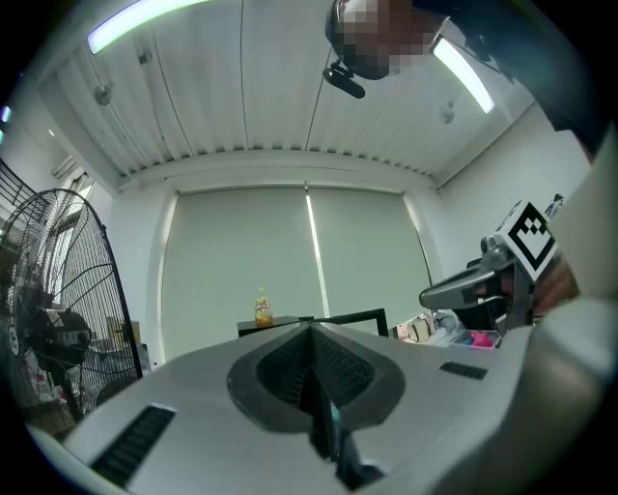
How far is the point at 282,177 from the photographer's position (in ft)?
5.89

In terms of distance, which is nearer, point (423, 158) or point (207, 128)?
point (207, 128)

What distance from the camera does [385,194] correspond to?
2.22 metres

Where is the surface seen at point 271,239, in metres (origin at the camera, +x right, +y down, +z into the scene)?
(-0.406, -0.111, 1.596)

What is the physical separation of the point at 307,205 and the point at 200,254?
1.40 metres

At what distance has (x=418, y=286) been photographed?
1.78 metres

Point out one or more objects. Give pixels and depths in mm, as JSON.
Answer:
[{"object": "yellow-labelled bottle", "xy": [262, 308], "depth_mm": 772}]

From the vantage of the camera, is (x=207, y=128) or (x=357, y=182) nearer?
(x=207, y=128)

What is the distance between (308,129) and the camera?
1467mm

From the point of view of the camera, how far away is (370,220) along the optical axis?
76.77 inches

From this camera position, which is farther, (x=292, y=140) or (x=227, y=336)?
(x=292, y=140)

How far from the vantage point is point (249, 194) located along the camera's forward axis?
5.699 ft

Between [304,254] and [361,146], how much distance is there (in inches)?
68.41

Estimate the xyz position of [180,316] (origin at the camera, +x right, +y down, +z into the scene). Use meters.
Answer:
(-1.311, 0.692, 1.125)

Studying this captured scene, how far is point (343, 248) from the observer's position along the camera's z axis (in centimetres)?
171.9

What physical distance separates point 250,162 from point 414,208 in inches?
104.27

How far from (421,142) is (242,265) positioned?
3066 mm

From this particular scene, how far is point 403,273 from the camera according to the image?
1.79m
